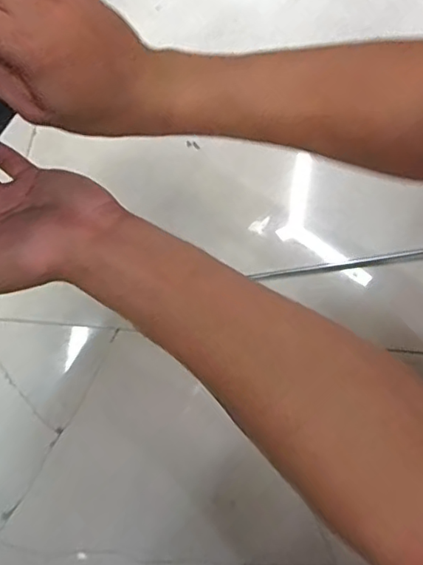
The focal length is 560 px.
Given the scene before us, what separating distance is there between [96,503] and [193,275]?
1.251ft

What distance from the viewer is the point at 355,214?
2.138 feet

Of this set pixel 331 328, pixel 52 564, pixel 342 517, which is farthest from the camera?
pixel 52 564

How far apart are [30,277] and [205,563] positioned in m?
0.40

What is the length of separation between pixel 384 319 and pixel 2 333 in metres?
0.43

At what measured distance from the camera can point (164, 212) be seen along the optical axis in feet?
2.18

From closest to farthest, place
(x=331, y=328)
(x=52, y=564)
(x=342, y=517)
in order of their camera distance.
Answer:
(x=342, y=517) < (x=331, y=328) < (x=52, y=564)

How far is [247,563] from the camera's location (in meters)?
0.62

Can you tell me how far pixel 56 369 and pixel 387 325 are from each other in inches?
14.70

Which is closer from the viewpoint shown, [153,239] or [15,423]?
[153,239]

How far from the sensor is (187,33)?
29.65 inches

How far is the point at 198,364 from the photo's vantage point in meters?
0.34

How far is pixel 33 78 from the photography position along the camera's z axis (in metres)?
0.32

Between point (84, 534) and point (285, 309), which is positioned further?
point (84, 534)

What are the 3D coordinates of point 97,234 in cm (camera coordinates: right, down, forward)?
(-6.8, -3.2, 35.9)

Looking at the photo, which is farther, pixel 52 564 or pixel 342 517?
pixel 52 564

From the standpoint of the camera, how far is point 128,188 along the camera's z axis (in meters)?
0.66

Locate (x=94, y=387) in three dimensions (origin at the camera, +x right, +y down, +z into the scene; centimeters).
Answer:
(-12.2, 10.8, 67.1)

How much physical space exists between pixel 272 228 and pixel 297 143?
1.079ft

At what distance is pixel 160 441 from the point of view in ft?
2.15

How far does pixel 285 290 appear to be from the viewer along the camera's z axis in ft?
2.19

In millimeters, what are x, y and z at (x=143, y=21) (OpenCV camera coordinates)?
(-96, -364, 760)

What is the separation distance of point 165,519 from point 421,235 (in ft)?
1.35
